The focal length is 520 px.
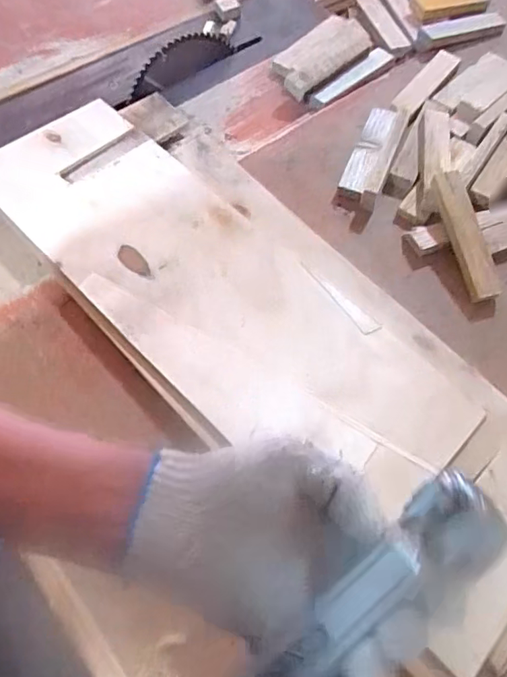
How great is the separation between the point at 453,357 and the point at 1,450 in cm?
42.1

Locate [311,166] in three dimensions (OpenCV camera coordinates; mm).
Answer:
(77, -227, 673)

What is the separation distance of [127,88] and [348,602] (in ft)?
2.495

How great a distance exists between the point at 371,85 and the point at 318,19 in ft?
0.604

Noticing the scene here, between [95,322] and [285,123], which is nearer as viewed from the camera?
[95,322]

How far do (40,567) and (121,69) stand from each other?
0.678 m

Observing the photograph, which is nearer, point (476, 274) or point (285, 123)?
point (476, 274)

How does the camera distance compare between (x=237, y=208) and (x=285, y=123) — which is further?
(x=285, y=123)

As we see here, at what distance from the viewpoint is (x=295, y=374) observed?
532 millimetres

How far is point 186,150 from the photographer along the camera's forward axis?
0.691 meters

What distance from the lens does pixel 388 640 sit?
244 mm

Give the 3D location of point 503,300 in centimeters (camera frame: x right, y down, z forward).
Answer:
(28.3, -4.3, 57.2)

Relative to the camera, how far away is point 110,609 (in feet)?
1.465

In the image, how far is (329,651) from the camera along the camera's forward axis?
24.3cm

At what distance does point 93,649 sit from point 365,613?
0.276 meters

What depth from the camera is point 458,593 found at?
26.6 cm

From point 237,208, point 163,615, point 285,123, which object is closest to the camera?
point 163,615

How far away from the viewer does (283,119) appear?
0.713 m

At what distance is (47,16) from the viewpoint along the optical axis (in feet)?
2.770

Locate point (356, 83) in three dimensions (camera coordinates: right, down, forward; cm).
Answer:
(15.1, -37.5, 73.6)

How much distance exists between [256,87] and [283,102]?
0.058m

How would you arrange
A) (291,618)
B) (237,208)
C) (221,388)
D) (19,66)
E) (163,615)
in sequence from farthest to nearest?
1. (19,66)
2. (237,208)
3. (221,388)
4. (163,615)
5. (291,618)

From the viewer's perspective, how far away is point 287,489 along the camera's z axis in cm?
27.8
